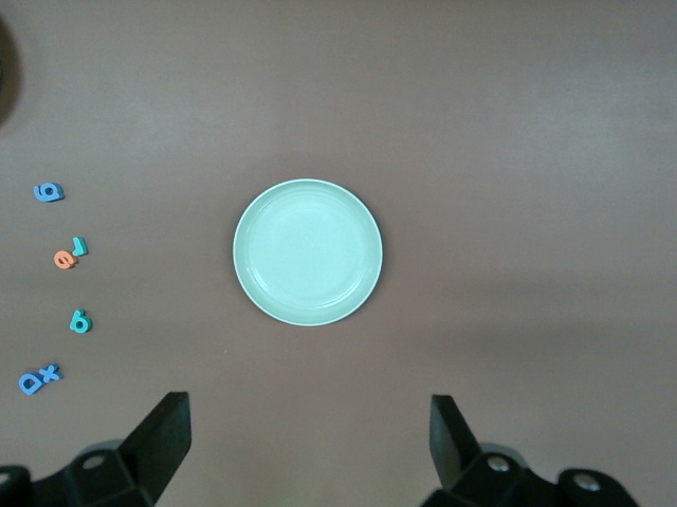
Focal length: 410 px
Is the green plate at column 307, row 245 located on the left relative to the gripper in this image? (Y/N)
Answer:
Y.
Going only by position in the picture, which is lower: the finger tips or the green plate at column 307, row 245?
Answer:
The finger tips.
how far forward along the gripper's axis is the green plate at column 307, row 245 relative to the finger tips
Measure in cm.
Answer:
Around 41 cm.
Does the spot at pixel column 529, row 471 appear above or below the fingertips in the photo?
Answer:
Below.
